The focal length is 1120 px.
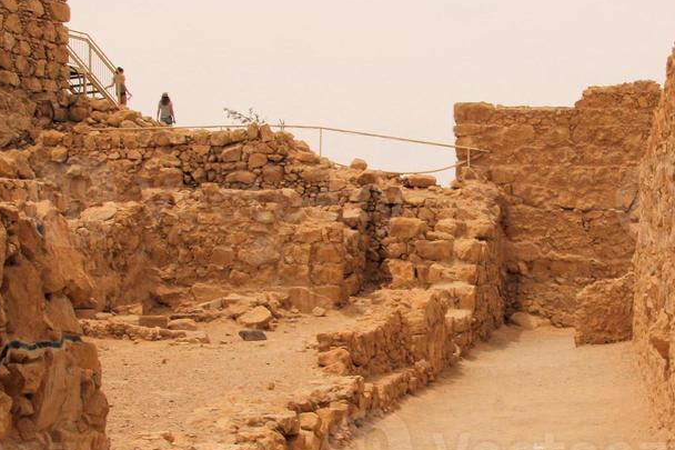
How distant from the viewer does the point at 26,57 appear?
1628 cm

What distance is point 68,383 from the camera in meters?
5.50

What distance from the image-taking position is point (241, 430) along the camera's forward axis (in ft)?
25.1

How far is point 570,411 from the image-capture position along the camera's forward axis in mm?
9499

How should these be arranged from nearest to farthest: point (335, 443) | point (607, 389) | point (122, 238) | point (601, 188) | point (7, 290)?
point (7, 290)
point (335, 443)
point (607, 389)
point (122, 238)
point (601, 188)

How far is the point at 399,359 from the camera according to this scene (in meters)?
11.1

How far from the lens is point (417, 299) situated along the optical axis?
41.5 feet

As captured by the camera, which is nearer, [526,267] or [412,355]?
[412,355]

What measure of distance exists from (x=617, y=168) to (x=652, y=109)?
1076 millimetres

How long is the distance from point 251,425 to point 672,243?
3.56 m

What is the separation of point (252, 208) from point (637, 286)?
5364 millimetres

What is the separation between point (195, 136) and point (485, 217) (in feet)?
14.8

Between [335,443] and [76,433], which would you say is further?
[335,443]

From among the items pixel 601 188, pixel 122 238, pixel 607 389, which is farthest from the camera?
pixel 601 188

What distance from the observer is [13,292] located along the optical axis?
5.14m

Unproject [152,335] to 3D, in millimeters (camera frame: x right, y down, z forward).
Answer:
(-1981, 1193, 12326)

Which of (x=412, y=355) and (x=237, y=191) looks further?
(x=237, y=191)

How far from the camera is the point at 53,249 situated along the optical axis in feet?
17.8

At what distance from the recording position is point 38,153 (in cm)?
1636

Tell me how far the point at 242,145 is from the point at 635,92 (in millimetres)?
6247

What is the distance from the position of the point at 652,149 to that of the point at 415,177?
5.26 m

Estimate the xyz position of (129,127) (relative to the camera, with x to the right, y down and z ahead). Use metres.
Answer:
(-3.10, -1.47, 17.19)

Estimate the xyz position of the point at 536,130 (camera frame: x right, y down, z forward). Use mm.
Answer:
(3267, -1544, 18070)
